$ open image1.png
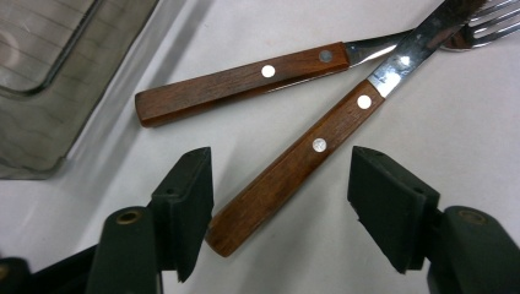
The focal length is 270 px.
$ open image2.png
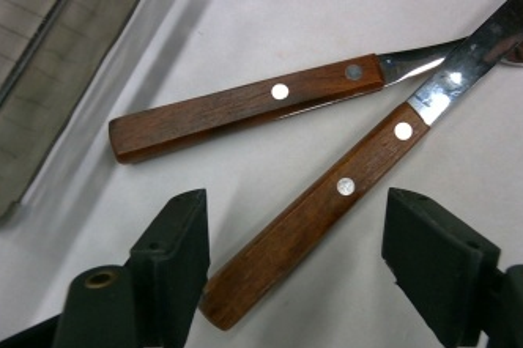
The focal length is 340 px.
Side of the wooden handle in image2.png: left.
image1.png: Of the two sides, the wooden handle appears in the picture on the left.
